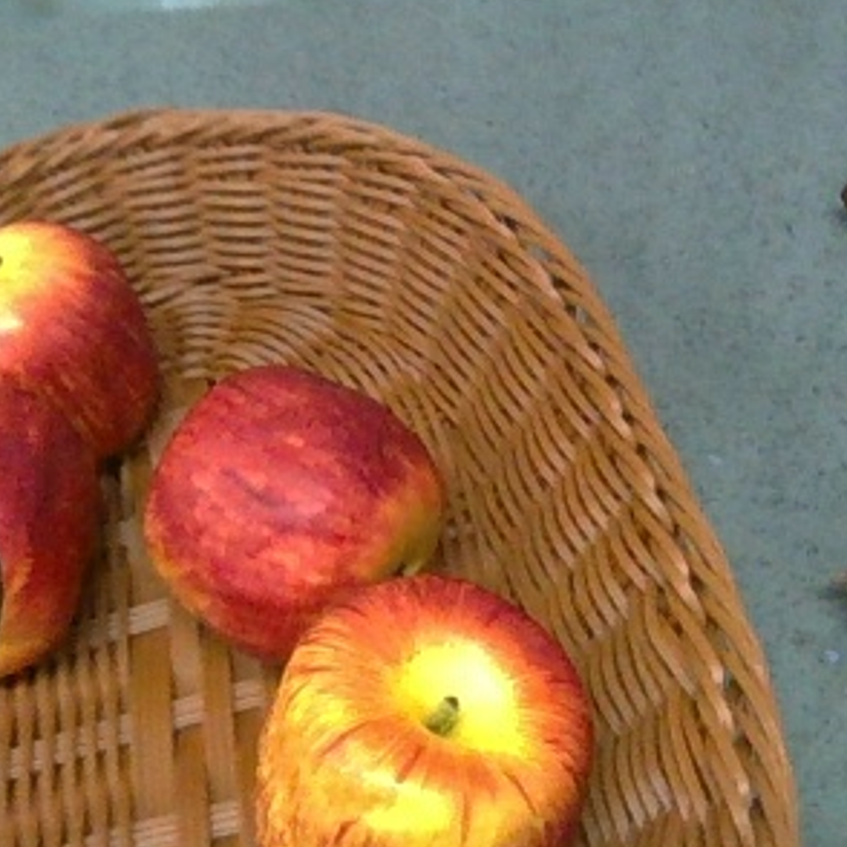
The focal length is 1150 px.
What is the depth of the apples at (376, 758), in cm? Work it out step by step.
Actual span ~ 6.3 cm
Endpoints: (267, 722), (578, 826)
Span in the image = sqrt((578 - 267)**2 + (826 - 722)**2) = 328 px
Distance = focal length * actual span / span in the image = 1150 * 6.3 / 328 = 22.1 cm
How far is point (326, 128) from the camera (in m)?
0.37
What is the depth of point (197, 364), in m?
0.38
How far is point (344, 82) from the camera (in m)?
0.52
